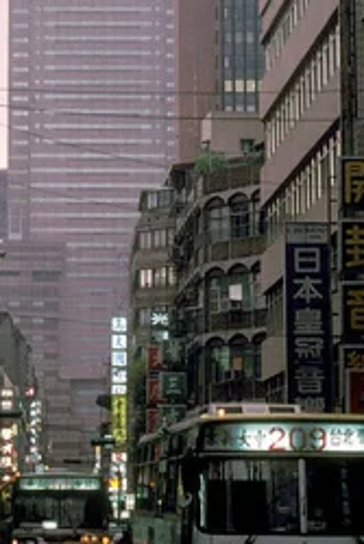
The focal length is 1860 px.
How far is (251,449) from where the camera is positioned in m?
23.3

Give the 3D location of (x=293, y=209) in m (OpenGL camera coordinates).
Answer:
(4.22, 2.36, -70.92)

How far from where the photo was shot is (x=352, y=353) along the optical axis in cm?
4600

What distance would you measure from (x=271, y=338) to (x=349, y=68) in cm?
1730

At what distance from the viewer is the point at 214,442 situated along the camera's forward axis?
23332 millimetres

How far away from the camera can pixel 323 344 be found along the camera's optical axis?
53.2 meters

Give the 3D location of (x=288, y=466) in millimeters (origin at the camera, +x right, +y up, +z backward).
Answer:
(1318, -2413, -23202)

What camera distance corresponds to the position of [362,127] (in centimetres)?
5505

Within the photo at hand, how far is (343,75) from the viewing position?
5648 centimetres

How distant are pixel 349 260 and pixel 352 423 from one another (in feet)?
70.1

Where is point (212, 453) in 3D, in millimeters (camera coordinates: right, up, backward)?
(376, -2259, -23225)

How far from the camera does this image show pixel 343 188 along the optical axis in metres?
44.7

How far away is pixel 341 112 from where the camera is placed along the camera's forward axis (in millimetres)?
57356

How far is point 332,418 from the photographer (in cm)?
2337

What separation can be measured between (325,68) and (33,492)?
62.6ft
